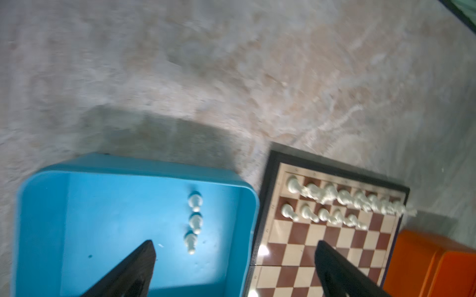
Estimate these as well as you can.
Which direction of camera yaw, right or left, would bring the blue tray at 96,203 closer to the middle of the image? left
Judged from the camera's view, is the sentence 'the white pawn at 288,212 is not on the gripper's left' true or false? true
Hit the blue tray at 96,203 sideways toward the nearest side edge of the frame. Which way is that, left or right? left
